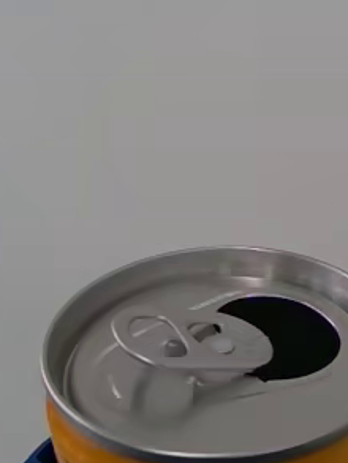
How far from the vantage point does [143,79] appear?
0.817 ft

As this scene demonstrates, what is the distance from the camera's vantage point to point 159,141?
0.26 metres

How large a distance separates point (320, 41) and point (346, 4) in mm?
15

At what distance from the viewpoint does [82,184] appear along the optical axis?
30.2cm

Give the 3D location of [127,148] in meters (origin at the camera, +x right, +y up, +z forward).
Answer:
(-0.020, 0.036, 0.271)

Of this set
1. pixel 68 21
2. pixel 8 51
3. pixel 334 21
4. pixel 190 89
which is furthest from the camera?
pixel 8 51

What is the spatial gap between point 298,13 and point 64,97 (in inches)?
5.04

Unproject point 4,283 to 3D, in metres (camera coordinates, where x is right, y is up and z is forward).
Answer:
(-0.104, -0.032, 0.394)

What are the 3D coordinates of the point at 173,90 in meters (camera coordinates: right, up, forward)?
(0.000, 0.054, 0.241)

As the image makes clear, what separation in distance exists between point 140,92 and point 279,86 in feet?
0.22

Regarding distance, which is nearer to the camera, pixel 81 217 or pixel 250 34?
pixel 250 34

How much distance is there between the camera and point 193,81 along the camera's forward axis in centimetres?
23.2

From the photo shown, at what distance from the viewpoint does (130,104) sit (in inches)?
10.22

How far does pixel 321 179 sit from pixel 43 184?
162 millimetres

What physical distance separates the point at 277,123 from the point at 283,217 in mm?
35

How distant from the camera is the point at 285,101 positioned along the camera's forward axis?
0.21 m

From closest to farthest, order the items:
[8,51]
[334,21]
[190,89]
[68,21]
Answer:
[334,21] < [190,89] < [68,21] < [8,51]

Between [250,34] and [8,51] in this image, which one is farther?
[8,51]

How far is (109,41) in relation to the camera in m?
0.25

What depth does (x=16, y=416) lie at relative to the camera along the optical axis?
464 millimetres

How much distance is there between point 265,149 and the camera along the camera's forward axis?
0.733ft

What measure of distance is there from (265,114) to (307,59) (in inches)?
1.05

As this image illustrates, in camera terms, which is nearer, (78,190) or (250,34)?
(250,34)
